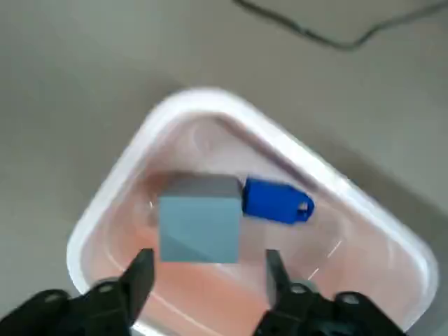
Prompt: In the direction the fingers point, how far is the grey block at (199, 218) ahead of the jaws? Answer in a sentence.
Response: Projected onto the approach axis, the distance from the fingertips to the grey block at (199, 218) comes to 122 millimeters.

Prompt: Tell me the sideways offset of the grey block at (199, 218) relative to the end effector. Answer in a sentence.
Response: The side offset from the fingertips to the grey block at (199, 218) works out to 20 millimeters left.

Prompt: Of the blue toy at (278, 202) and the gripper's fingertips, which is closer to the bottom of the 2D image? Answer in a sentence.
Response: The gripper's fingertips are closer to the bottom edge than the blue toy at (278, 202).

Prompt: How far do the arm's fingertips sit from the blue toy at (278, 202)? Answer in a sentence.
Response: The gap between the jaw tips and the blue toy at (278, 202) is about 201 millimeters.

